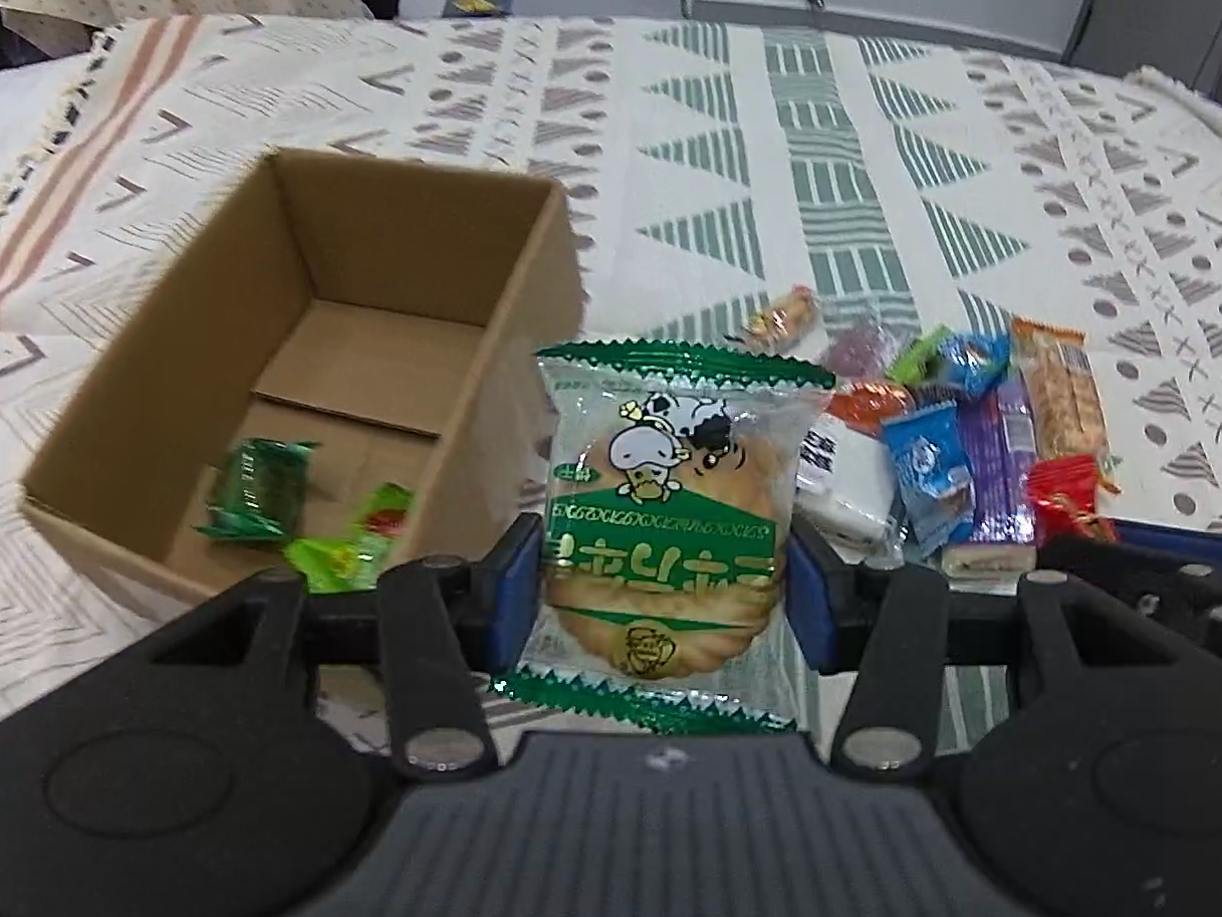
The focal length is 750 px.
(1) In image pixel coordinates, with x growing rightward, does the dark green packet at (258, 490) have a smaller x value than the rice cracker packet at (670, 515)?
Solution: Yes
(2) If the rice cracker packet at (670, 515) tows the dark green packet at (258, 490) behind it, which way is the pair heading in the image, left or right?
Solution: Right
